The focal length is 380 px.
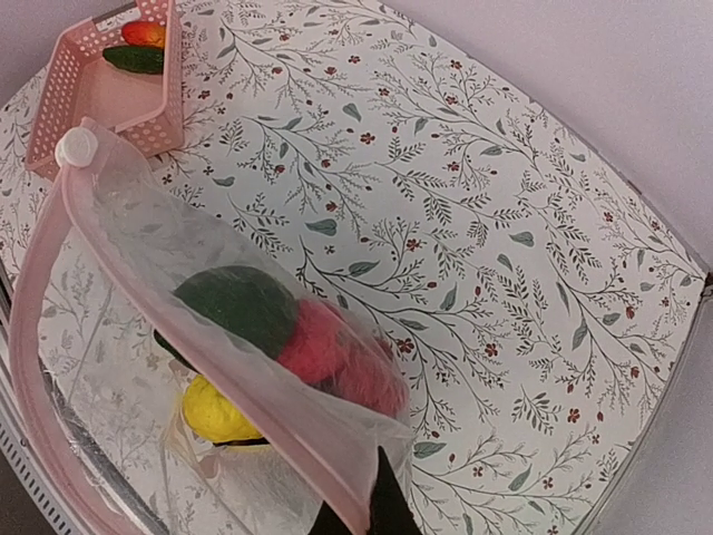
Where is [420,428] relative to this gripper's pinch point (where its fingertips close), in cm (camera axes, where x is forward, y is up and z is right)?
(25.0, -10.7, 5.9)

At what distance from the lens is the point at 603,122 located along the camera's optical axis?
42.2 cm

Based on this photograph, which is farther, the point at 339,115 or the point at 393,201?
the point at 339,115

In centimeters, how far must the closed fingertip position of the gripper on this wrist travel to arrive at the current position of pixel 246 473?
29.6

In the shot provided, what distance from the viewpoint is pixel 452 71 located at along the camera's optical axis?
1.564ft

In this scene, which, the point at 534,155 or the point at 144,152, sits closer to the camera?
the point at 144,152

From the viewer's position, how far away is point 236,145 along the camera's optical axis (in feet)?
1.406

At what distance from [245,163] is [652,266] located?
0.539 m

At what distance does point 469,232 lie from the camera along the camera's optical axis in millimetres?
405

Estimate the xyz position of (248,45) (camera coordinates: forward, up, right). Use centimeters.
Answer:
(48.3, 32.6, -16.2)

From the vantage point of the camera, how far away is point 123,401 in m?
0.336

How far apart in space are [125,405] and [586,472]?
51.1 cm

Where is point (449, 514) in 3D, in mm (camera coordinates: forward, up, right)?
(317, -250, 91)

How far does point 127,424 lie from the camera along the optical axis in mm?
329

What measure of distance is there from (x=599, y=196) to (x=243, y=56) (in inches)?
20.95

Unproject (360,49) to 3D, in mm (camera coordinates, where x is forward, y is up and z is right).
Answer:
(483, 307, 3)

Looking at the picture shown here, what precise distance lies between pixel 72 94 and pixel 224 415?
558mm

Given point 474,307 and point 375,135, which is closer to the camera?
point 474,307

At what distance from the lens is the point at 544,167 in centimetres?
43.6

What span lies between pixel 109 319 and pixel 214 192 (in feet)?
0.624

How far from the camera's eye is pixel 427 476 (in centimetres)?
32.9

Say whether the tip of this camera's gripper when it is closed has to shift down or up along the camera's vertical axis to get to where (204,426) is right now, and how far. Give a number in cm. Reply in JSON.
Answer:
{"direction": "down", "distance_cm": 5.6}

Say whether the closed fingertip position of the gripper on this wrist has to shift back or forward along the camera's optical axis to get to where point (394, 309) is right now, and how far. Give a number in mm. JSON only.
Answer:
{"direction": "forward", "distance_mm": 284}

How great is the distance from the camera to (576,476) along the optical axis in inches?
12.90

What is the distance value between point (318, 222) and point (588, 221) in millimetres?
334
